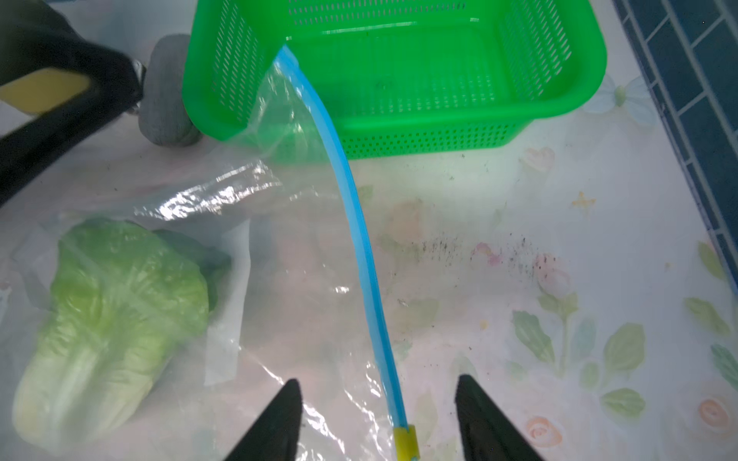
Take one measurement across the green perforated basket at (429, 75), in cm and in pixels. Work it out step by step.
Real size ~ 35.2 cm
Edges: (184, 79), (601, 79)
Size in pixels = 601 - 184 = 417 px
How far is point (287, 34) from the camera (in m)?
0.357
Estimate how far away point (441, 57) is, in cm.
35.3
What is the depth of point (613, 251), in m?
0.272
